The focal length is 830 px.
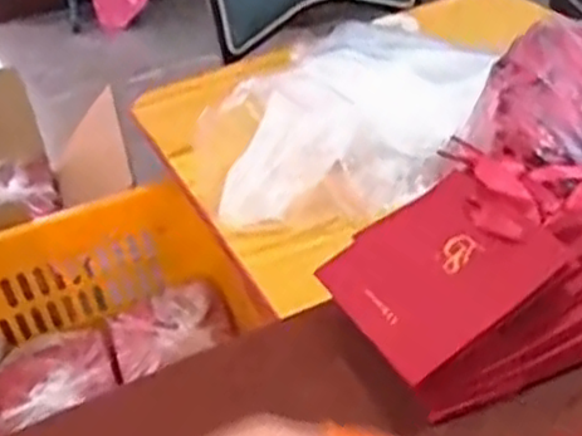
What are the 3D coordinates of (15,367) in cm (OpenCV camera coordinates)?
(-33.9, 18.5, 105.2)

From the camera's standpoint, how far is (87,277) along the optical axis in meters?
1.109

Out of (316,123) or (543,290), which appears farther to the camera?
(316,123)

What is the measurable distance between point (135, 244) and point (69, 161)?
0.418 m

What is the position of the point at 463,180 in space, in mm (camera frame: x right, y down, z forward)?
(130, -29, 623)

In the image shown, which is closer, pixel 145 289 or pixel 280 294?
pixel 280 294

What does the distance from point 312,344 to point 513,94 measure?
11.16 inches

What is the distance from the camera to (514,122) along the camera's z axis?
0.686m

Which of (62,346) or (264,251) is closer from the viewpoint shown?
(264,251)

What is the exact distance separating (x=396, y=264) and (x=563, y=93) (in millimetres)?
235

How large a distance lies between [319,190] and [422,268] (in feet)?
0.852

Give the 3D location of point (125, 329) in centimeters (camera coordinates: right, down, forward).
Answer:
(-21.5, 14.5, 109.6)

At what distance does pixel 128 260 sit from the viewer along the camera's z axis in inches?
44.67

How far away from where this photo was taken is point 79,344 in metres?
1.075

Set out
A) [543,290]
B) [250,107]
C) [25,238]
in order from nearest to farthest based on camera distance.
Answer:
[543,290]
[250,107]
[25,238]

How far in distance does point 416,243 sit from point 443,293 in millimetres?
55

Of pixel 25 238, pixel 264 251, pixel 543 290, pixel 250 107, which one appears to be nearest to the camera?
pixel 543 290

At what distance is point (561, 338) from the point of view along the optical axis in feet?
1.843

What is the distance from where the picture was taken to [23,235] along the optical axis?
3.407 feet

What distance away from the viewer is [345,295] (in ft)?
2.015

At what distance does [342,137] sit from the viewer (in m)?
0.861

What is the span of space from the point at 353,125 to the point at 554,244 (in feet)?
1.141

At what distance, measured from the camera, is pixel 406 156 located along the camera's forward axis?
2.836 feet
